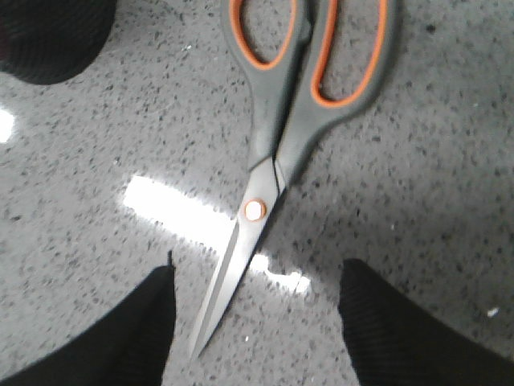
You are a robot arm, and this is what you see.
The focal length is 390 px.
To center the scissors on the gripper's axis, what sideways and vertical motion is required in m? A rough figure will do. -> right by 0.02 m / up by 0.04 m
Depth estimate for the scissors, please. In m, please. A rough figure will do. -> 0.17 m
